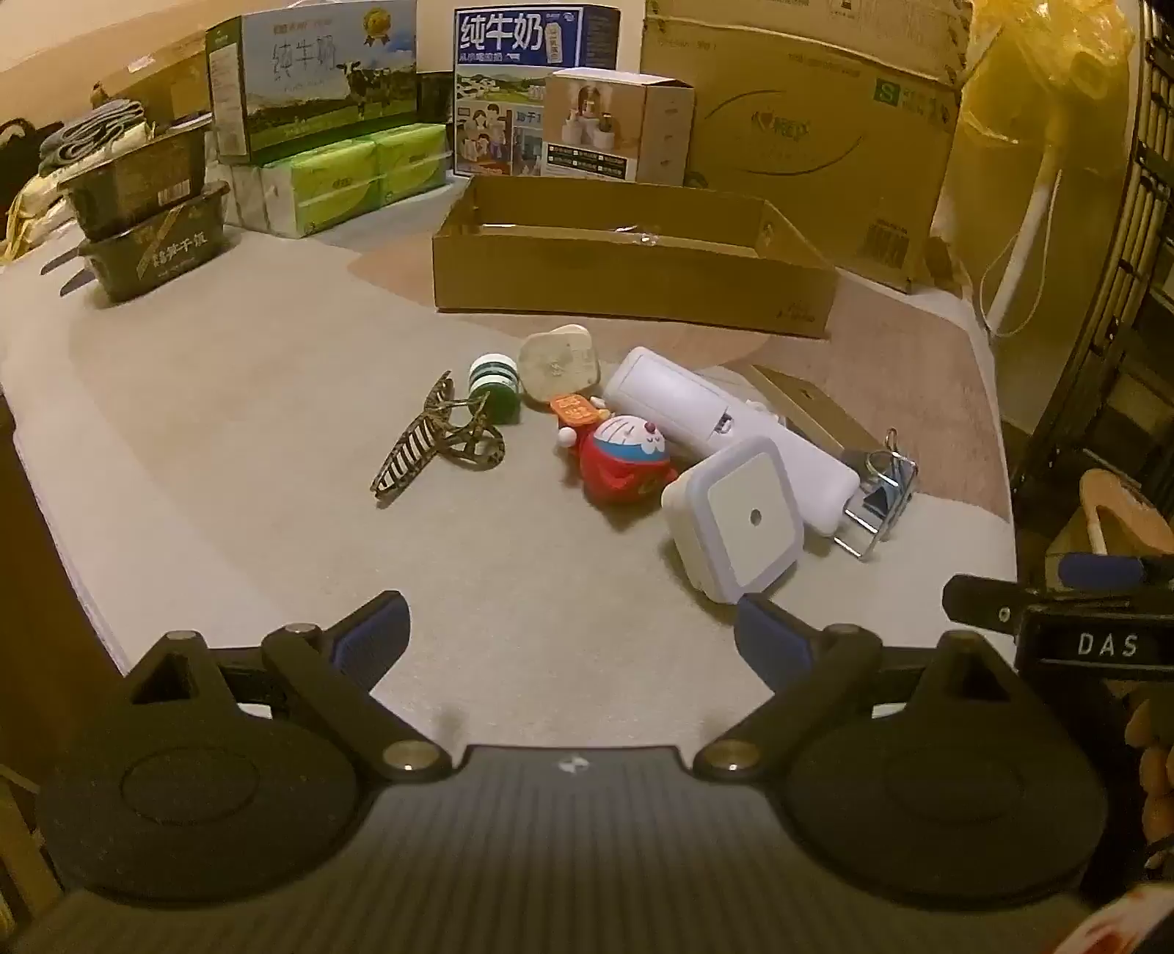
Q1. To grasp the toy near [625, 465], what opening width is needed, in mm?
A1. 43mm

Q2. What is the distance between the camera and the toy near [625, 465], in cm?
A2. 26.2cm

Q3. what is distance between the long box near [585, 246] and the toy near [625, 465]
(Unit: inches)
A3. 8.2in

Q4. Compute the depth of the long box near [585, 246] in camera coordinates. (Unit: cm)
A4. 38.8cm

